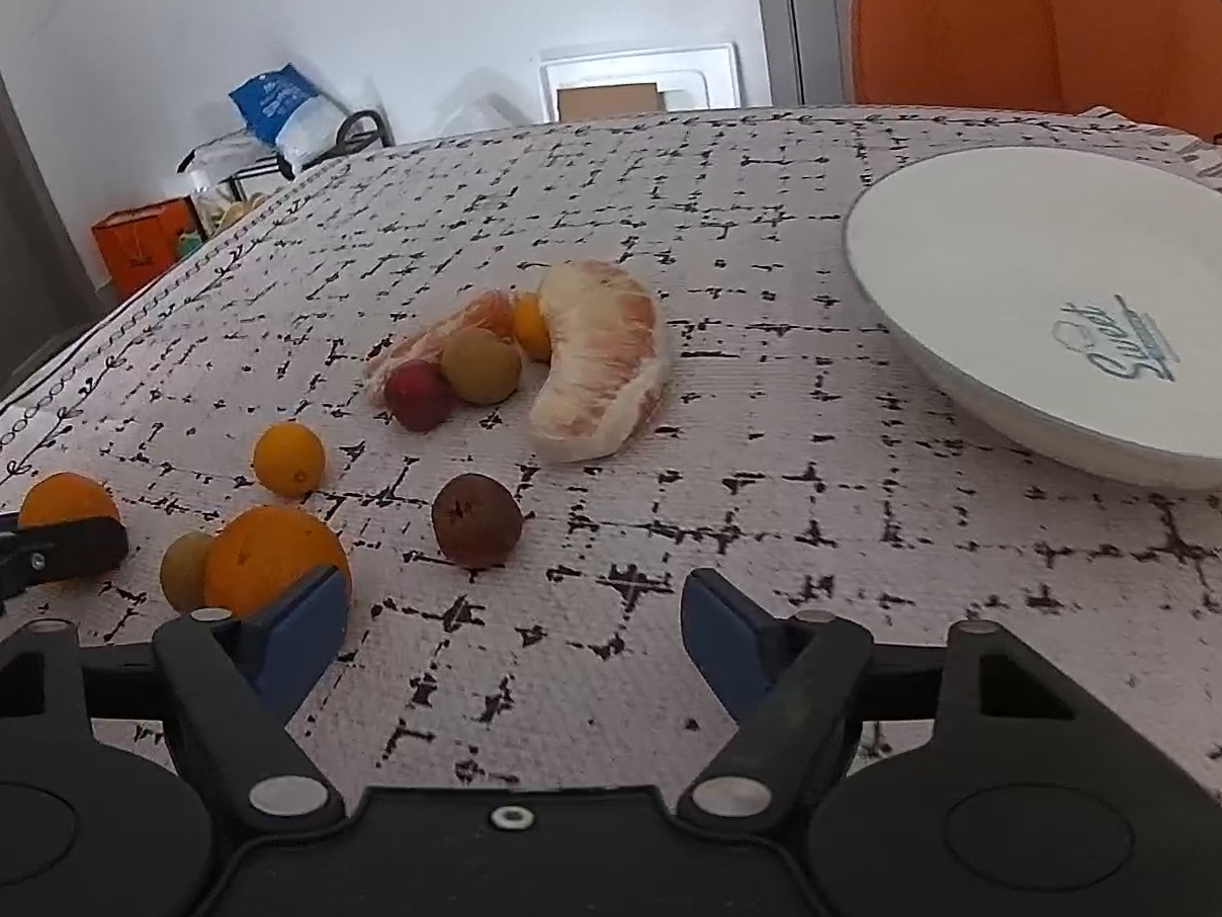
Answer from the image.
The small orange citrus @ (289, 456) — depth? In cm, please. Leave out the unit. 24.3
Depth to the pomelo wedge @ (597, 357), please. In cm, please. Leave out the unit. 23.8
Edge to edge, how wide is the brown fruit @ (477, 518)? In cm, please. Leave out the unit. 2.5
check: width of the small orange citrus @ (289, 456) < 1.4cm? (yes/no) no
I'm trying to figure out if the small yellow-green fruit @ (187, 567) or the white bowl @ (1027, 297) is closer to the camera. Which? small yellow-green fruit
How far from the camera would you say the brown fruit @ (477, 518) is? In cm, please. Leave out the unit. 19.7
